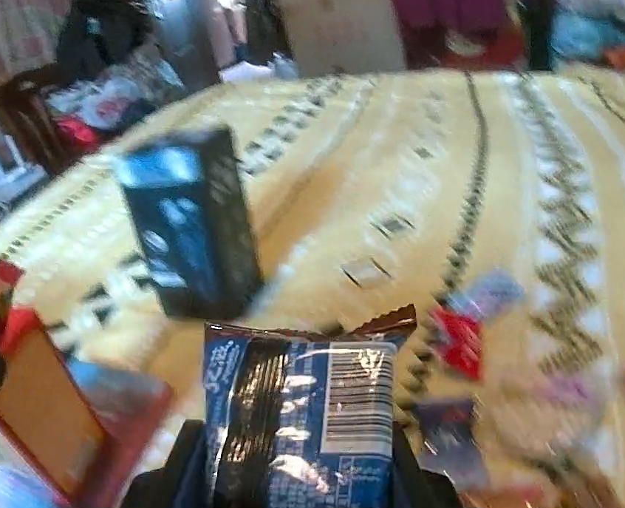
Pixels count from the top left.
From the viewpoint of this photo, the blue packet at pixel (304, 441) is 0.10m away.
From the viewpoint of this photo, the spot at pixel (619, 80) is 0.87m away.
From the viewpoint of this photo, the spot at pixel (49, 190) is 0.90m away.
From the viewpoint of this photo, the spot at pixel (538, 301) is 0.41m away.
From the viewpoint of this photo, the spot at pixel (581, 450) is 0.26m away.
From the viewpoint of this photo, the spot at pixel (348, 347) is 0.11m away.
